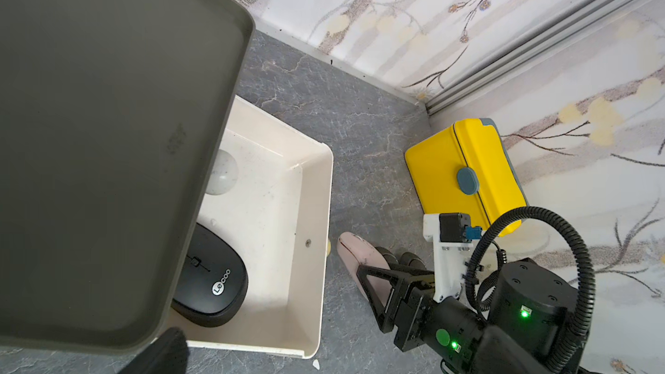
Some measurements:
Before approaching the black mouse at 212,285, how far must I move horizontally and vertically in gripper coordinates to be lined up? left: 0.092 m and down: 0.101 m
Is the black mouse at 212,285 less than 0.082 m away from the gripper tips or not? nope
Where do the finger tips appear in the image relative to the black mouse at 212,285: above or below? below
